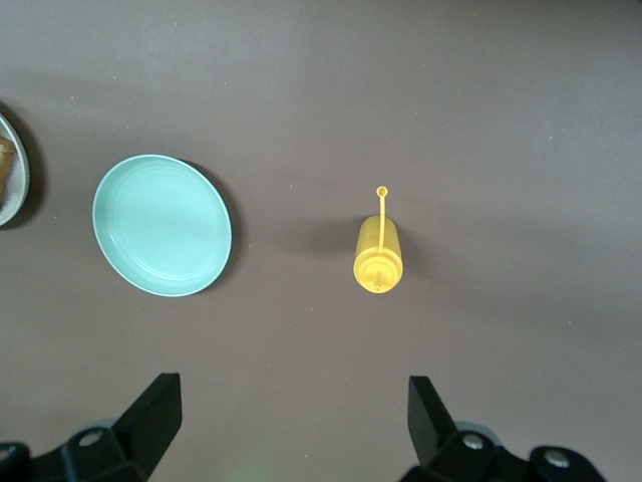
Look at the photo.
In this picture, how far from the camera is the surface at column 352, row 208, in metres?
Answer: About 0.506 m
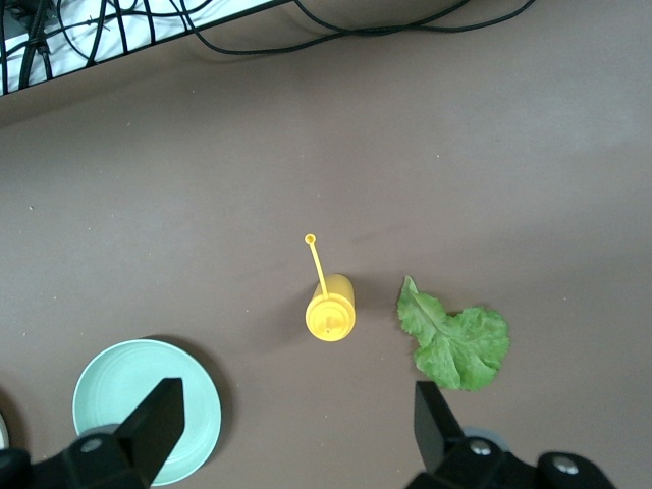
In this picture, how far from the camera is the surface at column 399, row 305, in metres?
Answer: About 0.506 m
